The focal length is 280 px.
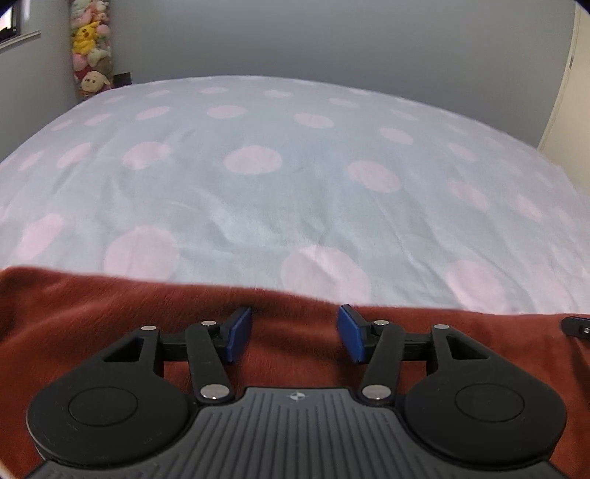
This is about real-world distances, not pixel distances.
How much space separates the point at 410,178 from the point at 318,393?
317 mm

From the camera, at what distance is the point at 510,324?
153 millimetres

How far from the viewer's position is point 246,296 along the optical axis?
0.494 feet

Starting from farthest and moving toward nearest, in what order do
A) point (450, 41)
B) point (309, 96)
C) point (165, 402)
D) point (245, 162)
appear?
point (450, 41) → point (309, 96) → point (245, 162) → point (165, 402)

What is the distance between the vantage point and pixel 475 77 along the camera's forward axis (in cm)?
112.3

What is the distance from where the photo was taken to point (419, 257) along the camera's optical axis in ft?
0.729

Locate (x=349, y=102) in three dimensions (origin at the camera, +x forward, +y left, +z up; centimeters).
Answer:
(54.3, -10.9, 31.5)

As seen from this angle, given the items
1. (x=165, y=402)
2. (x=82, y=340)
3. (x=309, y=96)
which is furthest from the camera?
(x=309, y=96)

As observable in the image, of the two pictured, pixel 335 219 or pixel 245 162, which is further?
pixel 245 162

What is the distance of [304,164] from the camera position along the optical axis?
306mm

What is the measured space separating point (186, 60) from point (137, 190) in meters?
1.509

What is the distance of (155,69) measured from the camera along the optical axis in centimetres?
125.7

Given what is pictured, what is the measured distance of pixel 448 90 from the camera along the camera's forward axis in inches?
47.93

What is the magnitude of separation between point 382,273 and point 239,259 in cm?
10.9

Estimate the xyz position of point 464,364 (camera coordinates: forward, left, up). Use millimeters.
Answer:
(64, -48, -35)

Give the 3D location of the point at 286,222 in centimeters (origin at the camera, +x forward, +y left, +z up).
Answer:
(23.2, 1.2, 1.9)

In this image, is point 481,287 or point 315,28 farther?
point 315,28

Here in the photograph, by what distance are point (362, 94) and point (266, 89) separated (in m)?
0.260

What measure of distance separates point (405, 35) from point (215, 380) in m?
1.619

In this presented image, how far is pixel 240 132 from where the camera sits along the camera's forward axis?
35.7 centimetres

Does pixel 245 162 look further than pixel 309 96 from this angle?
No

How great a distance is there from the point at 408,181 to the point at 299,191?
0.147 m

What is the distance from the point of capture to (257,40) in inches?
45.50
